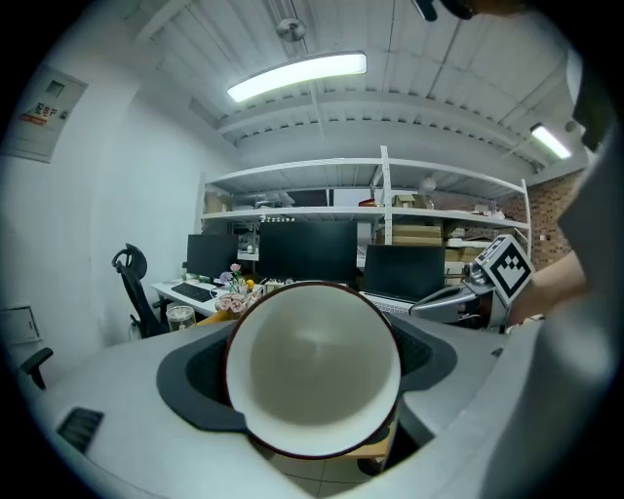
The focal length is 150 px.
**From the camera, how far is the cup at (314, 368)?**
75 millimetres.

**Which is the more faraway one, the point at (394, 275) or the point at (258, 115)?**
The point at (258, 115).

**Which one is less deep in the scene, the point at (205, 240) or the point at (440, 160)?**
The point at (205, 240).

